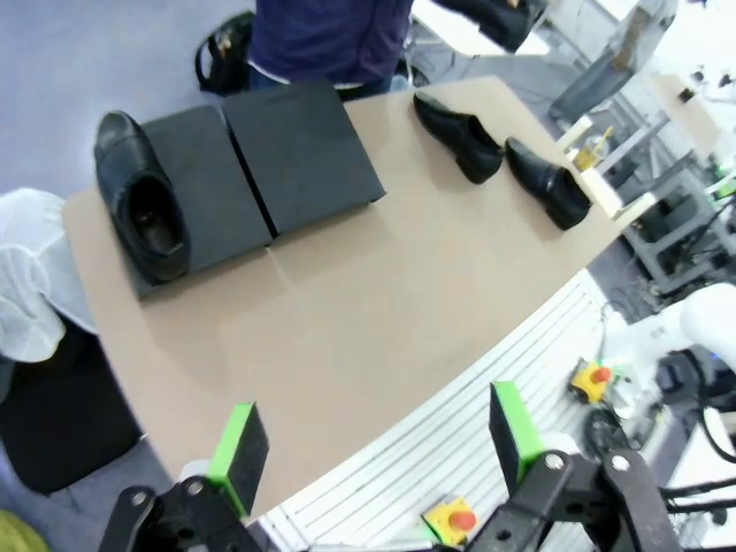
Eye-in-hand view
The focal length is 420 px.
Question: Compared to the surface at (396, 468), how much farther from the lens is the surface at (416, 69)?
Answer: That's about 173.3 centimeters.

Question: Which is nearer in depth, the surface at (24, 331) or the stand at pixel (305, 155)?
Answer: Closer: the stand at pixel (305, 155)

Question: Does the surface at (56, 181) lie beyond 74 centimeters of the camera? Return a boolean.
Answer: True

